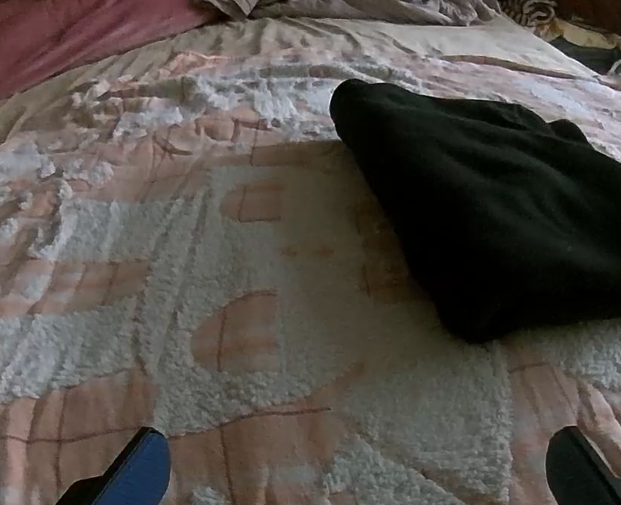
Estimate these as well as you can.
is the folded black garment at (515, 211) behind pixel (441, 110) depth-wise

no

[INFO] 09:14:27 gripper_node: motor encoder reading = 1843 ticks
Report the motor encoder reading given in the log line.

The motor encoder reading is 1843 ticks.

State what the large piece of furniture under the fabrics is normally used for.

It is normally used for sleeping or resting on.

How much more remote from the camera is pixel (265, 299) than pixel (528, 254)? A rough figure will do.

5 cm

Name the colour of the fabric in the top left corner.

Dusky red or pink

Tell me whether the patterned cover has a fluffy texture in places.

Yes, parts of the patterned cover look fluffy.

